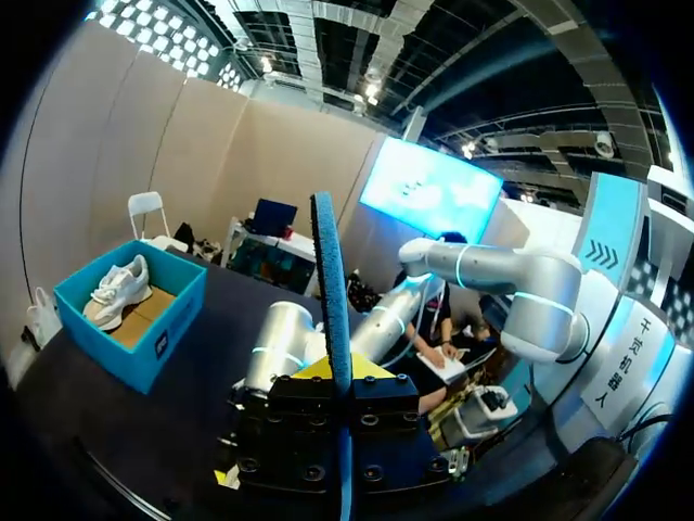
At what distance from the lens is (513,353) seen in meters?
0.272

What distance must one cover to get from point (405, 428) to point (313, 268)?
1.716 metres

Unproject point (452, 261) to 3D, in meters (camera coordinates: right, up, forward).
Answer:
(0.237, 0.010, 0.467)

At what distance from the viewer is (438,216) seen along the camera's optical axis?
1541 millimetres

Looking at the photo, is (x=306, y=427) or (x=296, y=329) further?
(x=296, y=329)

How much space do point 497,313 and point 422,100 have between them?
6.616 m

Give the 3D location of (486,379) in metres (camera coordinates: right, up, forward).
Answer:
(1.622, -1.302, 2.031)

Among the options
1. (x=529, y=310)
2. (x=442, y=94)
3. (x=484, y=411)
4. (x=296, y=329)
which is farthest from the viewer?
(x=442, y=94)

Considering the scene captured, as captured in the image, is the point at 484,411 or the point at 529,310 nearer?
the point at 529,310

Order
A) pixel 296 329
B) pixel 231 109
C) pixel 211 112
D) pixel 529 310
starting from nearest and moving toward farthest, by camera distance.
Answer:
pixel 529 310 < pixel 296 329 < pixel 211 112 < pixel 231 109

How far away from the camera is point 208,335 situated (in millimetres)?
531

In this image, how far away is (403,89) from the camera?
17.801ft

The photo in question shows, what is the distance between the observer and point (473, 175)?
1353 millimetres

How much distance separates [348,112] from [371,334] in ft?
28.967

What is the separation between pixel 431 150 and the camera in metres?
1.496

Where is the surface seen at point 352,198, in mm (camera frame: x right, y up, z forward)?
(76, 637, 2101)

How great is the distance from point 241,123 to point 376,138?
1.442 meters

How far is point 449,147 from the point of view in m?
7.064

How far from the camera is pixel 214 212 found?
221.6 cm

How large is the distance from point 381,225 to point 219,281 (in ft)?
4.996

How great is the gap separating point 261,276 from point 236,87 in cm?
872.5

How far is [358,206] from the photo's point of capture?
2127mm

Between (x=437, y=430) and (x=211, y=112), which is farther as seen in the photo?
(x=211, y=112)
